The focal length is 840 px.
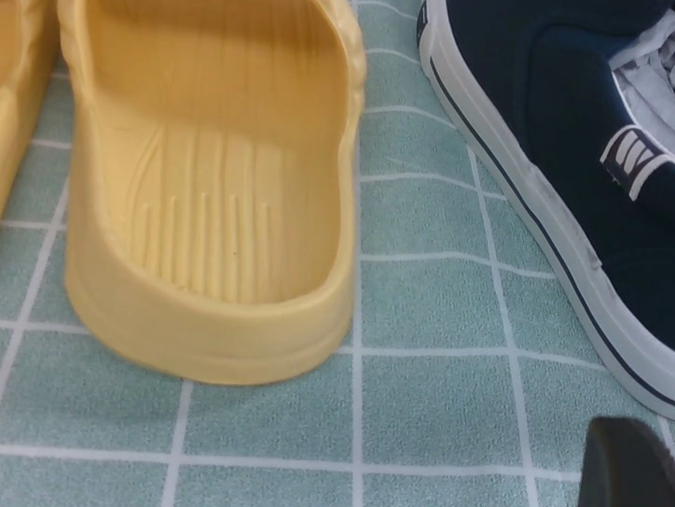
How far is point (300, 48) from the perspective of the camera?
37.1cm

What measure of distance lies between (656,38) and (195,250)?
0.588 ft

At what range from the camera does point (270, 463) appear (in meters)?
0.260

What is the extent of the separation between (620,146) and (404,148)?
0.115 metres

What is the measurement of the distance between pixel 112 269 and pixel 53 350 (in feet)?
0.146

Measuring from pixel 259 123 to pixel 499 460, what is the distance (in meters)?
0.163

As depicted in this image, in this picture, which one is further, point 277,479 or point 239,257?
point 239,257

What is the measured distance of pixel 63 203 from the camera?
317mm

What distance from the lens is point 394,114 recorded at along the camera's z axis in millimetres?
374

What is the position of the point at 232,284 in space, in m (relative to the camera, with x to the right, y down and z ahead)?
(-0.036, 0.011, 0.290)

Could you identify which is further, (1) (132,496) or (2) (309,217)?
(2) (309,217)

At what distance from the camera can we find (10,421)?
0.259m

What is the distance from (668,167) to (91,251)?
0.174 m

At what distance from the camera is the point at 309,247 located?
301 millimetres

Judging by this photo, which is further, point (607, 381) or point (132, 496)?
point (607, 381)

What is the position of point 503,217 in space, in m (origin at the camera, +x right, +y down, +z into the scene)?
(0.068, -0.015, 0.342)

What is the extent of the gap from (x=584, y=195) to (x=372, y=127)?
10.9 cm

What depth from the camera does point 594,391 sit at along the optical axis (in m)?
0.292

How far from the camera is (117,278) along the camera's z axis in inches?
9.88

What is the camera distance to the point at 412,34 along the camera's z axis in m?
0.415

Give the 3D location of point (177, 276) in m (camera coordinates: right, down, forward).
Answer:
(-0.054, 0.008, 0.289)
